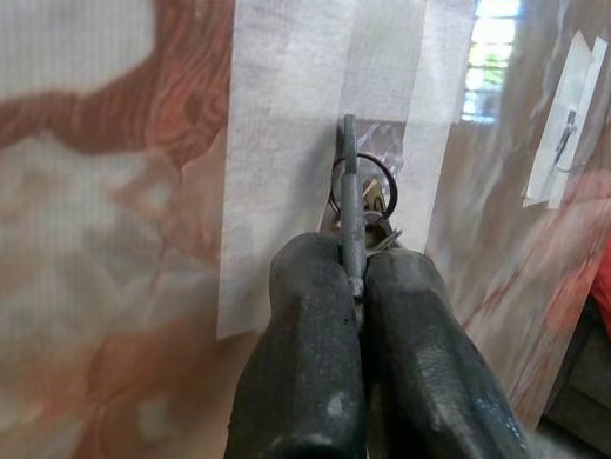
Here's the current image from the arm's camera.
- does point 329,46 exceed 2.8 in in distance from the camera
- yes
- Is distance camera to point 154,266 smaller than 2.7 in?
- no
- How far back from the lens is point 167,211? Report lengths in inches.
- 3.7 in
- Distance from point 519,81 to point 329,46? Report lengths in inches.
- 5.0 in
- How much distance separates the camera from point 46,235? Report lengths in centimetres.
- 7.8 cm
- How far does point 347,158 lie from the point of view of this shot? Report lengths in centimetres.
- 11.5 cm
